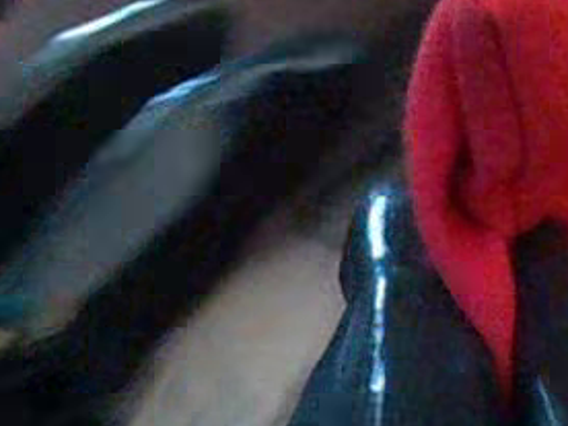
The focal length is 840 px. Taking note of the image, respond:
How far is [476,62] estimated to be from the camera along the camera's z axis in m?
0.068

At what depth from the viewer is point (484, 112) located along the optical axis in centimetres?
6.8

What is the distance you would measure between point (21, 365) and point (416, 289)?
73 millimetres

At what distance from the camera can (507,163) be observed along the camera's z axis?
0.227ft

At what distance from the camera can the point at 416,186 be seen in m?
0.069

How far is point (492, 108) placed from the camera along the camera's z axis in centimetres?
6.8

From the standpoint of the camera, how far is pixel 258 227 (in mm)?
125

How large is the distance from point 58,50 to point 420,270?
0.344 ft

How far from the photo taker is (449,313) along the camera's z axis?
65 millimetres

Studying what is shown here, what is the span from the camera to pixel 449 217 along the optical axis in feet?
0.226

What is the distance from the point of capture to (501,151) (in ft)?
0.226

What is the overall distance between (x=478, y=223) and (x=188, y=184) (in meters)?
0.055

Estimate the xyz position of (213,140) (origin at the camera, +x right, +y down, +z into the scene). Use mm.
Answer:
(-9, -10, 117)

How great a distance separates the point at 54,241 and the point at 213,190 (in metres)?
0.025

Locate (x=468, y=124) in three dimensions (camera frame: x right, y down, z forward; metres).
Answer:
(0.016, -0.008, 0.069)

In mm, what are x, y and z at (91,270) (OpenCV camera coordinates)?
(-26, 8, 118)
